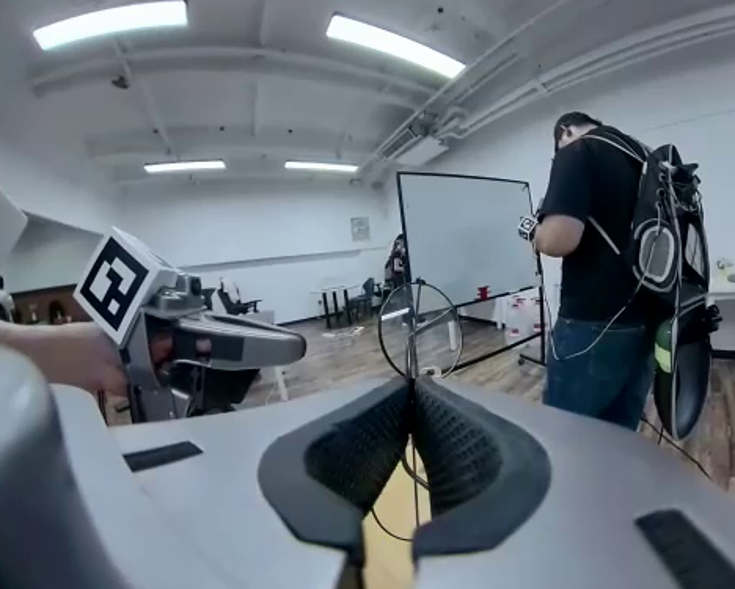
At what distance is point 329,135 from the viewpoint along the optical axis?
3901 millimetres

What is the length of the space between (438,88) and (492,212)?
2.584 m

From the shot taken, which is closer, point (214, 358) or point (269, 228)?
point (214, 358)

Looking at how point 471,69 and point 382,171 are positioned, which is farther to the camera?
point 382,171

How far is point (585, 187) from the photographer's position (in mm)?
450

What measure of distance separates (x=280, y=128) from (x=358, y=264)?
337.1 cm

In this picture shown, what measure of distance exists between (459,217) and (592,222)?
1.094 m

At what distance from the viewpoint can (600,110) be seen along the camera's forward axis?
1.380 metres

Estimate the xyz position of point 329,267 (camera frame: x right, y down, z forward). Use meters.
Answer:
(-0.897, -0.604, 5.568)

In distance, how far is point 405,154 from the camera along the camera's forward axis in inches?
146.78

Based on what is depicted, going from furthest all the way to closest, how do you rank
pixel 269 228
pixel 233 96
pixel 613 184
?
pixel 269 228, pixel 233 96, pixel 613 184

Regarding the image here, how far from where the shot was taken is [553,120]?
1924mm

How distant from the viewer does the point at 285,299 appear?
17.523 feet

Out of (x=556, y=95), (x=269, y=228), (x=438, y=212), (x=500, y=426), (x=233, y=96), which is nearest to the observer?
(x=500, y=426)

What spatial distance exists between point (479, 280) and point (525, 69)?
9.445 ft

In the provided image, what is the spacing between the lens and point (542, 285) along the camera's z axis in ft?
5.846

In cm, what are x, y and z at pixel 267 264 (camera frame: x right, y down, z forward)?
(-219.0, -61.0, 516.1)

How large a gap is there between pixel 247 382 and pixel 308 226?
5.493 m

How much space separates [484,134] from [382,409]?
164.56 inches

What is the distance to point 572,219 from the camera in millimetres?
473

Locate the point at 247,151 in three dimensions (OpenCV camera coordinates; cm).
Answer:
(-229.8, -250.9, 380.6)

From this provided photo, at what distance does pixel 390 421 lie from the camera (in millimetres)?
95
